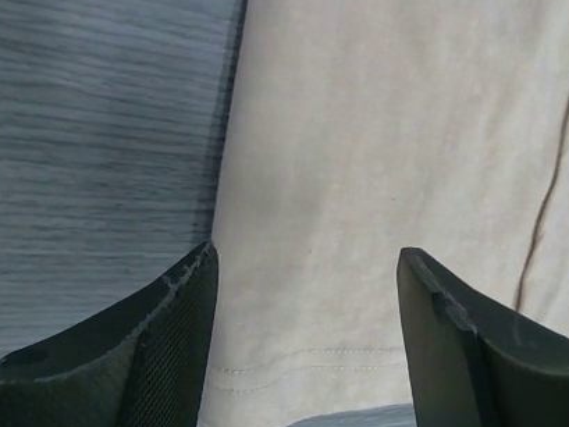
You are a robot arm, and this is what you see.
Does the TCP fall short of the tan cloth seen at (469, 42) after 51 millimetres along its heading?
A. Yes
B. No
A
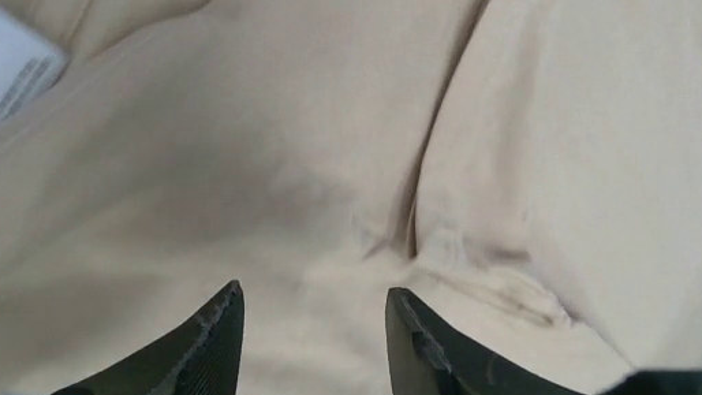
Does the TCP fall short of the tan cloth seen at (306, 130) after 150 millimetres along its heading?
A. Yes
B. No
B
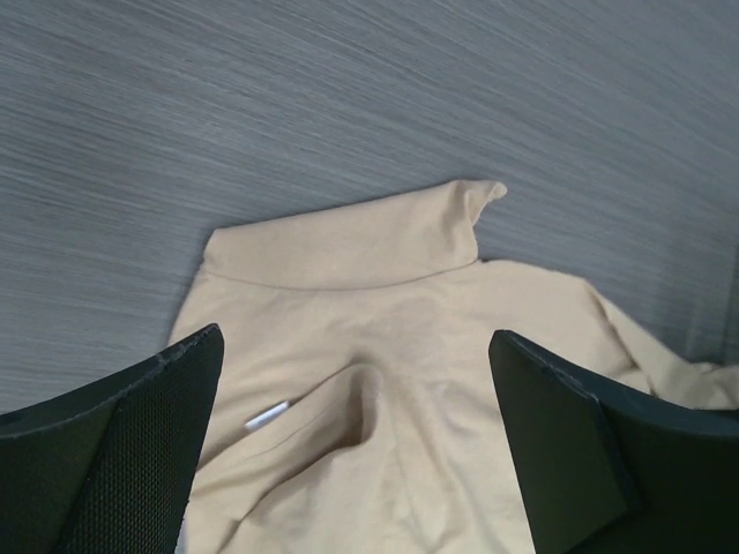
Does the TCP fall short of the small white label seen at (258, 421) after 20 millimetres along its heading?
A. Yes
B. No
A
